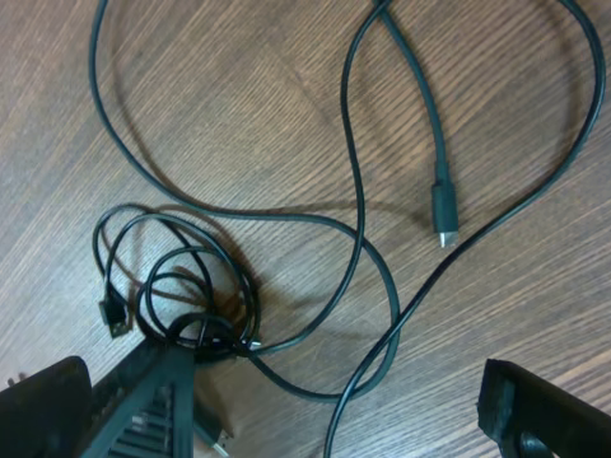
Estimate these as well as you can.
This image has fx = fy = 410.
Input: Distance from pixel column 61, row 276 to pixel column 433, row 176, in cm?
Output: Roughly 26.3 cm.
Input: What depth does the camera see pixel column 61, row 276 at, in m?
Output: Pixel column 61, row 276 sits about 0.293 m away.
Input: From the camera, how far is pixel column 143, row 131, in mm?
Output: The depth is 252 mm.
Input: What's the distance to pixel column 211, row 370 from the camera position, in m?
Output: Roughly 0.261 m.
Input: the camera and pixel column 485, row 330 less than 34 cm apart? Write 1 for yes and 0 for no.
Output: 1
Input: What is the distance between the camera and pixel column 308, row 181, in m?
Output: 0.223 m from the camera.
